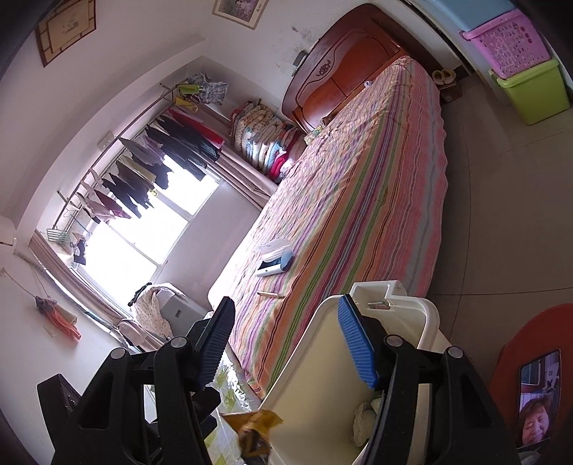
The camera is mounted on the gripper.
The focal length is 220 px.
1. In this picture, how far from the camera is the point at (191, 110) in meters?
2.31 meters or so.
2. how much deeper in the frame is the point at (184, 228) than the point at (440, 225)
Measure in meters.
2.12 meters farther.
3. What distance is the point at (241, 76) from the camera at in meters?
2.10 meters.
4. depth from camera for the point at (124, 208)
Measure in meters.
Around 2.12 meters.
